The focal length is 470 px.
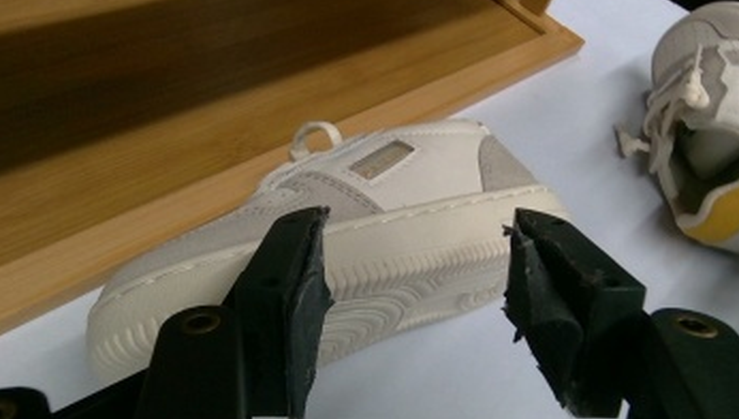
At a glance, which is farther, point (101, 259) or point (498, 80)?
point (498, 80)

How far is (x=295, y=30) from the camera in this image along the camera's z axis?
0.280m

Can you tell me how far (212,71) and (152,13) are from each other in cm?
5.8

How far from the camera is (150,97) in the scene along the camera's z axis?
228 millimetres

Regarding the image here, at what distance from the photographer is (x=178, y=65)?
245 mm

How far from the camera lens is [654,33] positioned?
14.50 inches

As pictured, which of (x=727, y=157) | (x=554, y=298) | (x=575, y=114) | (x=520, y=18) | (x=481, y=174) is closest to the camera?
(x=554, y=298)

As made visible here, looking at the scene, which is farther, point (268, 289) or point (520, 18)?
point (520, 18)

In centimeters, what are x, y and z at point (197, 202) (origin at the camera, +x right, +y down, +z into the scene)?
(-7.1, -0.3, 19.3)

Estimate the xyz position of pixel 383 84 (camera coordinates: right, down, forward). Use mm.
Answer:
(8, -71, 265)

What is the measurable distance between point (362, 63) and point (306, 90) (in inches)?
1.69

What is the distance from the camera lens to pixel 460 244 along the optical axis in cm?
14.0

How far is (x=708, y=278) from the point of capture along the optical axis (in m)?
0.228

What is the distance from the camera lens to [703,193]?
0.251m

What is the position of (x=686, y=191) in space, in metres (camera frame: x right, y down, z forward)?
(0.176, -0.010, 0.252)

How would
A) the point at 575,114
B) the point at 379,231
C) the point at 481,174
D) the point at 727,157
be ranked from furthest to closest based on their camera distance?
the point at 575,114 > the point at 727,157 > the point at 481,174 > the point at 379,231

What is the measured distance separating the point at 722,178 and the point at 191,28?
303mm

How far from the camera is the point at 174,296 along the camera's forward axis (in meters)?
0.107

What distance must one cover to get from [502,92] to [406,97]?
71 mm

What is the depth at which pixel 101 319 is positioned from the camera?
0.356 ft

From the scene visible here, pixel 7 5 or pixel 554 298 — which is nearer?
pixel 554 298

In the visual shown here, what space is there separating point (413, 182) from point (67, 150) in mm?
153

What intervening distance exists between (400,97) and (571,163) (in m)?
0.104
